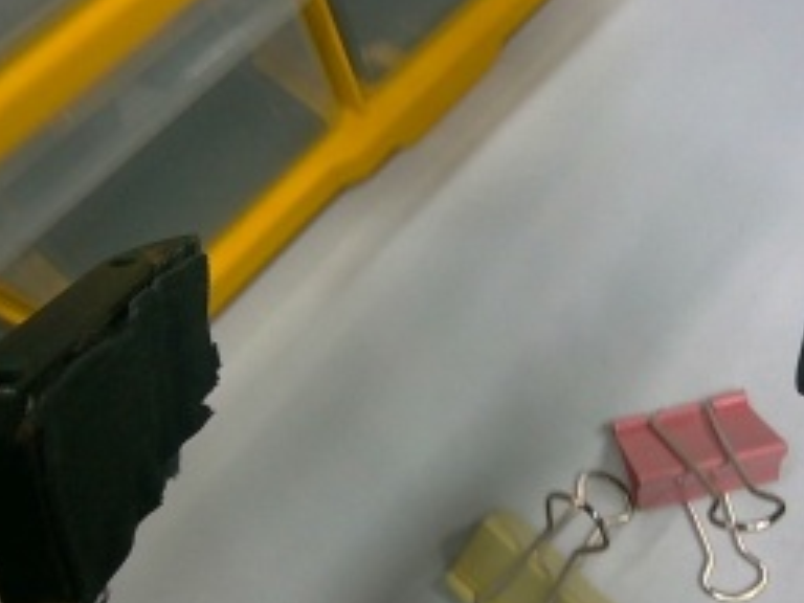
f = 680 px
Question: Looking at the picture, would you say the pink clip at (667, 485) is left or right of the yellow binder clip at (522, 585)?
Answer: Right

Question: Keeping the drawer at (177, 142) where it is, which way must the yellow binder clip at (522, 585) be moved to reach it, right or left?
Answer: Left

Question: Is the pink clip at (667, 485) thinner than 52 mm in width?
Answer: Yes

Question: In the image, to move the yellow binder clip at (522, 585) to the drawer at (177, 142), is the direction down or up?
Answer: Up

